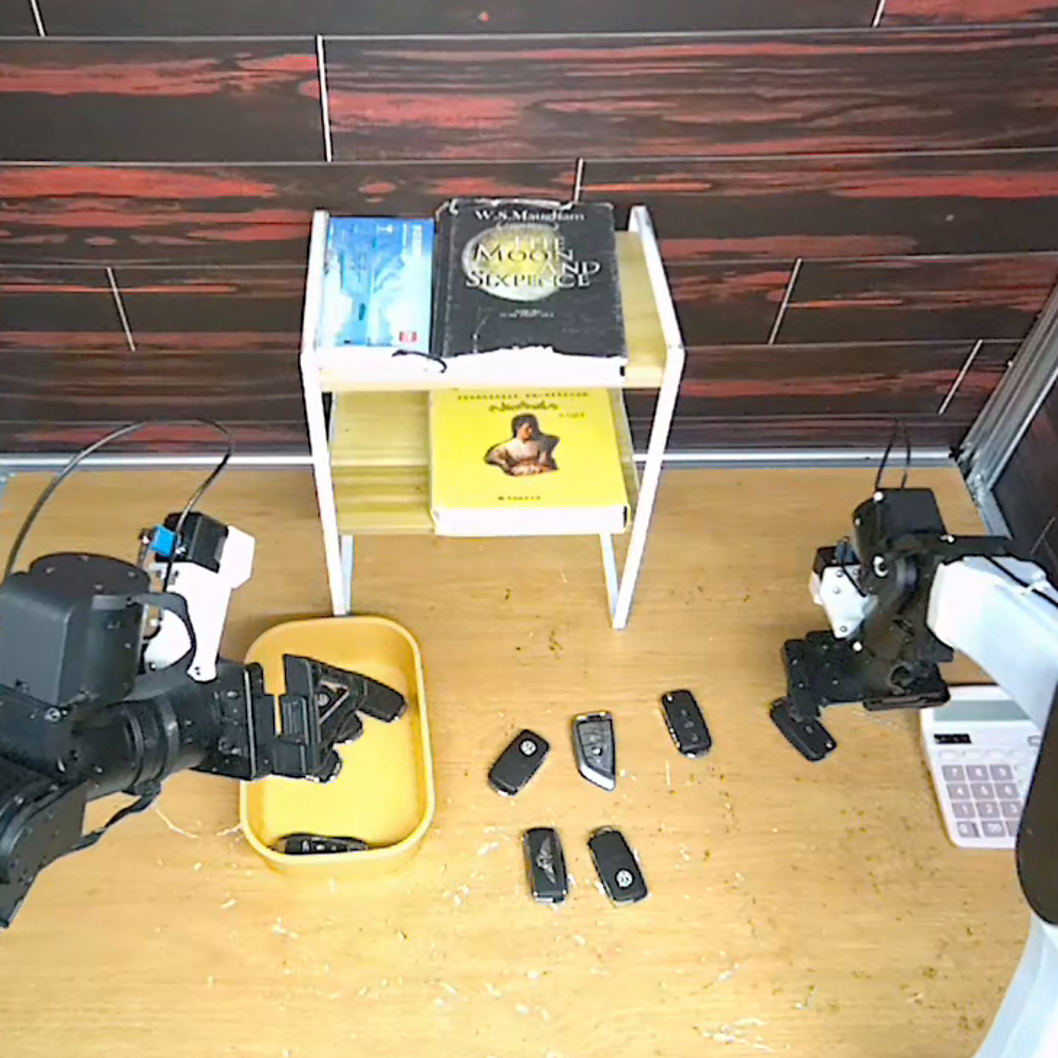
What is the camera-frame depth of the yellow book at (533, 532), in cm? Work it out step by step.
Actual size ≈ 17.1 cm
Edges: (436, 535), (630, 529)
Size in pixels = √((630 - 436)² + (535 - 529)²) = 194 px
Focal length ≈ 1070 px
Depth = focal length × actual size / size in pixels = 1070 × 17.1 / 194 = 94.3 cm
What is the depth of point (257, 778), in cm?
58.0
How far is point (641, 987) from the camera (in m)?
0.867
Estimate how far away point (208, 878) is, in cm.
92.6
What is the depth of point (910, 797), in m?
0.969
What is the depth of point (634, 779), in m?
0.981
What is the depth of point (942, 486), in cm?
123.8
